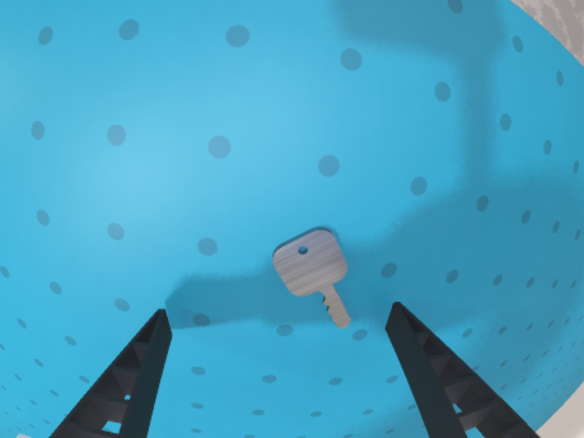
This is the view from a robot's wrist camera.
How far does the camera sit from the key at pixel (313, 269) in millimeters?
That's 122 millimetres.
How much is the distance from the key at pixel (313, 269) to point (465, 327) in millimeters?
roughly 118 millimetres
Tell me the distance from the camera to point (316, 28). (in millimeters)
89 millimetres, roughly.
What depth does the camera see point (465, 327) at in millimeters?
Its depth is about 158 millimetres.
